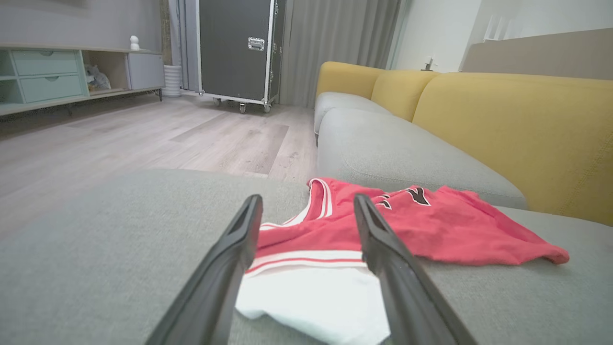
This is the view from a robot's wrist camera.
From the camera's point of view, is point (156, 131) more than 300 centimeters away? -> no
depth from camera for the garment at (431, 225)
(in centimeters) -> about 29.1 centimeters
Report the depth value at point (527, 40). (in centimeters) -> about 110.7 centimeters
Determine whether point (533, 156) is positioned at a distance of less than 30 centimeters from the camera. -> no
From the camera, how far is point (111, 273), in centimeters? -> about 20.0 centimeters
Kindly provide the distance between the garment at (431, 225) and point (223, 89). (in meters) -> about 2.566 meters
